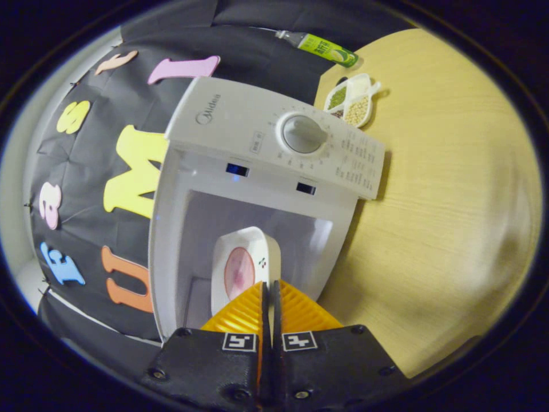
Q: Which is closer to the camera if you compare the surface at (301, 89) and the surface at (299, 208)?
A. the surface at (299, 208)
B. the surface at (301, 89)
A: A
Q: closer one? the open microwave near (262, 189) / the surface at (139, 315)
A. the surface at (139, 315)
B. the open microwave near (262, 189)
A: B
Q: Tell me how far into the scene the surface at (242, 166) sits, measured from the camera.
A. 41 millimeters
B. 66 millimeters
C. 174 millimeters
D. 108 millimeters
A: C
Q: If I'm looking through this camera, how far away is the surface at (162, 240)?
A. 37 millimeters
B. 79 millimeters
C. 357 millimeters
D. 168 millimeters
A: D
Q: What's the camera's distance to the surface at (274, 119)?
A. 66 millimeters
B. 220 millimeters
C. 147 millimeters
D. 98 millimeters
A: C
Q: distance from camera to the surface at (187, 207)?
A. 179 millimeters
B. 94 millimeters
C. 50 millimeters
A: A
